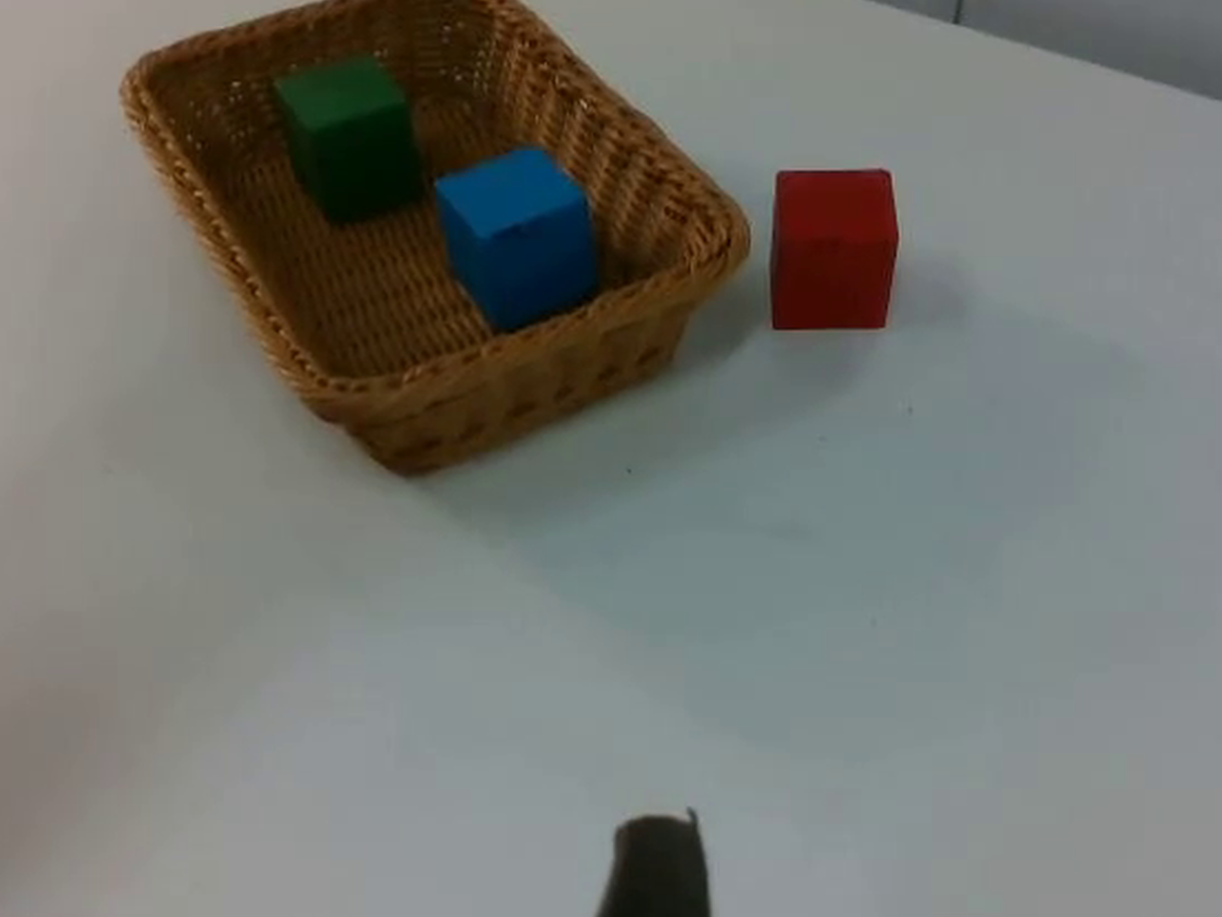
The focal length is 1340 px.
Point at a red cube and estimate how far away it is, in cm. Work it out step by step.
Position in the image: (837, 244)
Edges: (834, 171), (834, 328)
Size in the image = 328 - 171 = 157 px
True size ≈ 6.6 cm
Distance from the camera = focal length · true size / size in the image = 1340 · 6.6 / 157 = 56.3 cm
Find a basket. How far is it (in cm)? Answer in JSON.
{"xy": [514, 397], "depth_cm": 52.7}
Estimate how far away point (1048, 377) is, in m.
0.562
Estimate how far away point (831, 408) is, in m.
0.557
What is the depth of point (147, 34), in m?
0.792
